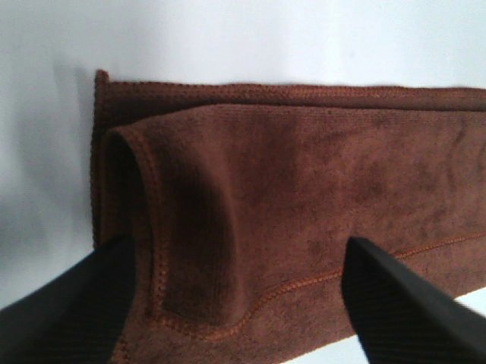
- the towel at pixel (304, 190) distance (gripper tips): 71 millimeters
